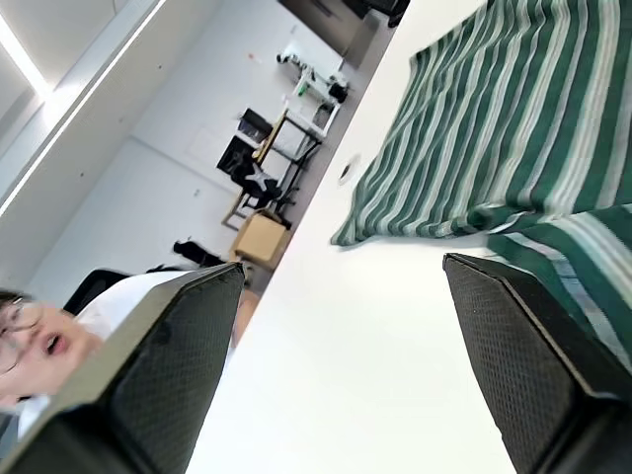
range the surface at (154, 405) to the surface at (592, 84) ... 283 millimeters
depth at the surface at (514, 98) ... 250 millimeters
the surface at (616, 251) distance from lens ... 130 millimeters
